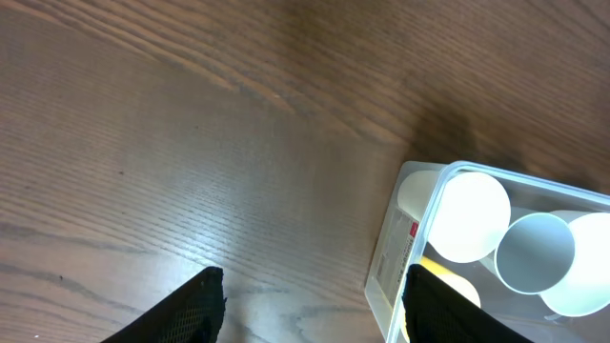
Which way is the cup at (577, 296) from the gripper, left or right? Right.
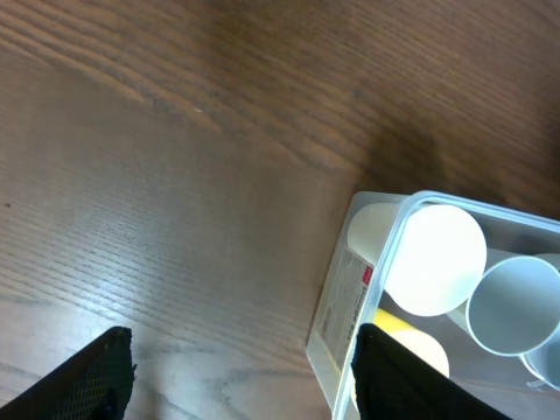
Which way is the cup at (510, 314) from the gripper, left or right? Right.
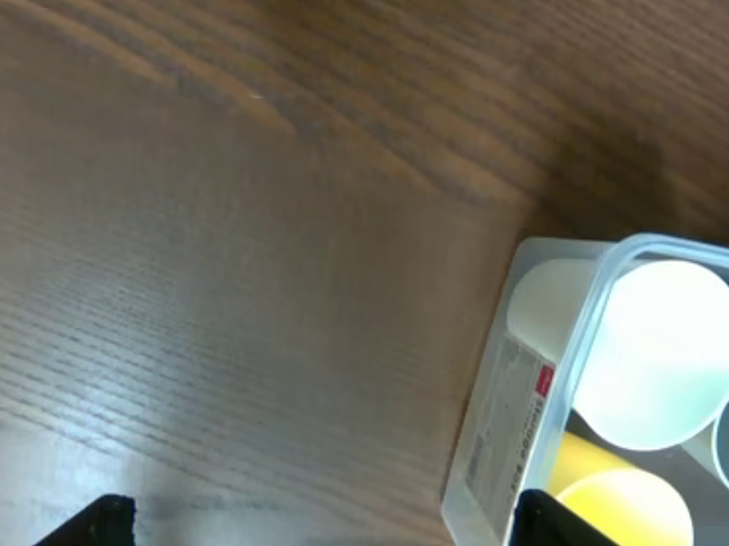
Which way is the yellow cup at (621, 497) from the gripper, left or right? Right.
